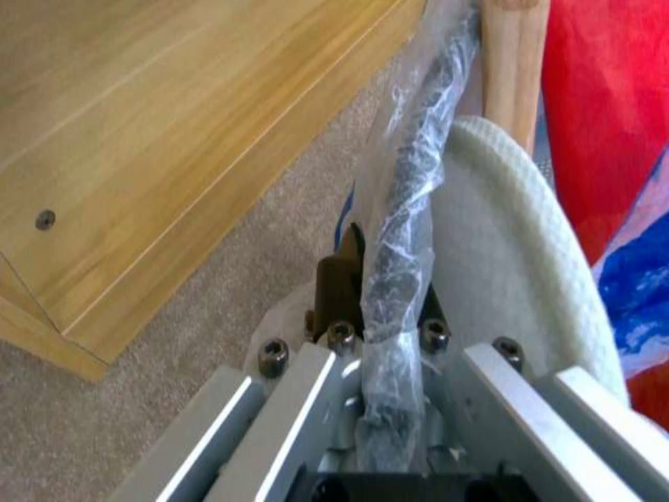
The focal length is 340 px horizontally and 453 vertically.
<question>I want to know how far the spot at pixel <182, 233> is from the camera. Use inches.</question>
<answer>12.1 in</answer>
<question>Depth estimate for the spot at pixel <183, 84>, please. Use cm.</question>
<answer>33.2 cm</answer>
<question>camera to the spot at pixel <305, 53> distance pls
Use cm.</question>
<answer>38.1 cm</answer>
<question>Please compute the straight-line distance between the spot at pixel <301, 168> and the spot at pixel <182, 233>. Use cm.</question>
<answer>17.8 cm</answer>
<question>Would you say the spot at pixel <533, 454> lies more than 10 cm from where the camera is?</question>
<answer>nope</answer>
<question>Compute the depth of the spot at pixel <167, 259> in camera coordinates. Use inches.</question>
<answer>12.1 in</answer>
